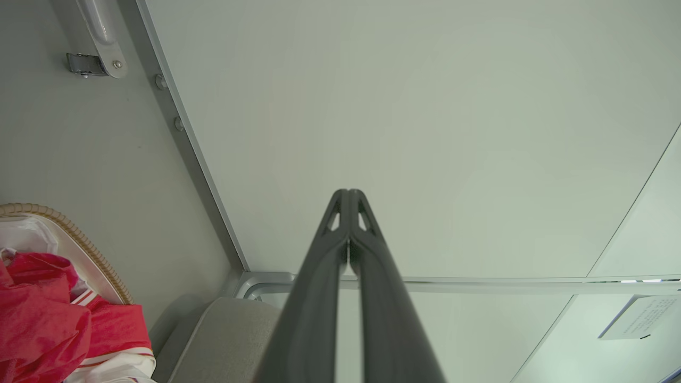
Q: what depth is the surface at (54, 156) at
Use a full sentence.
A: In camera coordinates, the surface at (54, 156) has a depth of 0.396 m.
Q: What's the straight distance from the surface at (182, 166) over to the surface at (499, 124)? Use a full sentence.
A: A straight line from the surface at (182, 166) to the surface at (499, 124) would be 0.785 m long.
Q: Estimate the camera's range to the surface at (571, 367). Use a full sentence.
A: The surface at (571, 367) sits 1.056 m from the camera.
Q: How far away does the surface at (625, 140) sit from the point where this was shot? Use a full sentence.
A: The range from the camera to the surface at (625, 140) is 0.522 m.
Q: Work out which of the surface at (182, 166) and the surface at (570, 341) is closer to the camera. Use a full sentence.
A: In the depth comparison of the surface at (182, 166) and the surface at (570, 341), the closer one is the surface at (182, 166).
Q: Could you estimate how far the surface at (137, 309) is from the camera? Use a full sentence.
A: Seen from the camera, the surface at (137, 309) lies at a depth of 0.378 m.
Q: please estimate depth for the surface at (499, 124)
Use a full sentence.
A: The camera is separated from the surface at (499, 124) by 0.541 m.
Q: Tell me the distance between the surface at (570, 341) and the surface at (137, 309). Use a full sentence.
A: A string stretched from the surface at (570, 341) to the surface at (137, 309) would measure 1.395 m.
